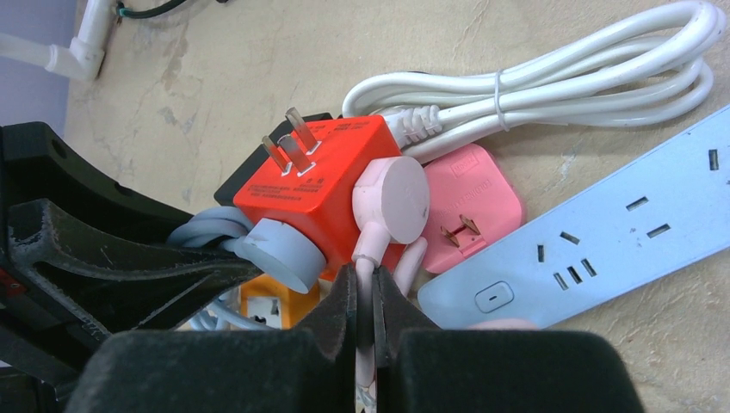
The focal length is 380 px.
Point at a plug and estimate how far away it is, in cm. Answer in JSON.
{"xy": [295, 194], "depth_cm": 15.2}
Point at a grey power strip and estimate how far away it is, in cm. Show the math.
Pixel: (645, 223)
Opposite edges: (570, 199), (625, 292)
Apparent size = sqrt((625 - 570)^2 + (292 - 199)^2) = 108 px
Physical size ≈ 4.4 cm
Depth = focal length * physical size / apparent size = 380 * 4.4 / 108 = 15.5 cm
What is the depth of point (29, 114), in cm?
52.7
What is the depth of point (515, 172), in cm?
20.1
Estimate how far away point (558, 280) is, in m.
0.17
